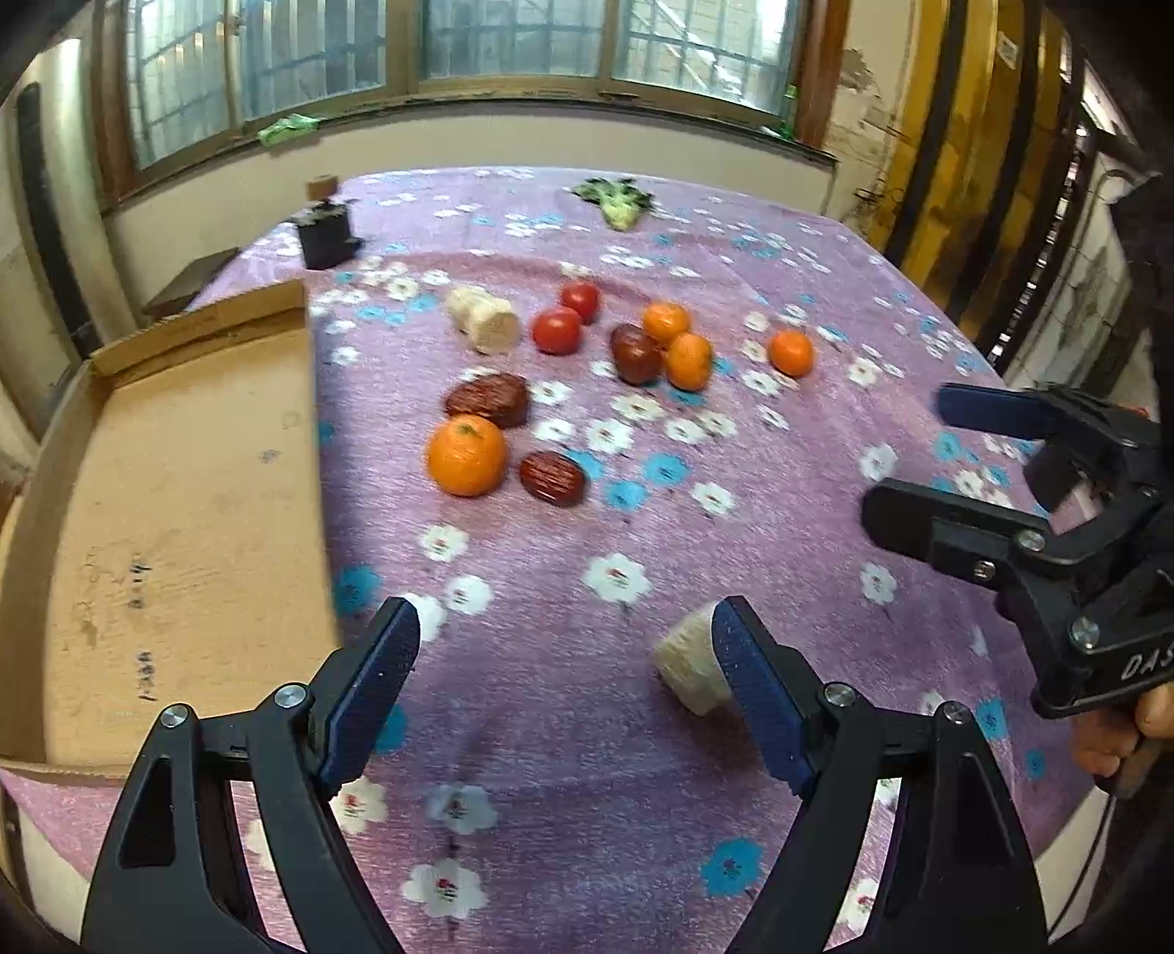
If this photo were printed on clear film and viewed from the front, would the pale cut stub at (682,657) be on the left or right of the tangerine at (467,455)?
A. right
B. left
A.

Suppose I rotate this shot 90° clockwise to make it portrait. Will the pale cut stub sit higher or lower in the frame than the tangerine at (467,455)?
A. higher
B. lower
B.

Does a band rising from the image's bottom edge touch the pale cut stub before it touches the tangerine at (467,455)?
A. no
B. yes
B.

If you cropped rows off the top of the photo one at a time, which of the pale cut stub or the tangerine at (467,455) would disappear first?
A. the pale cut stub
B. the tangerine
B.

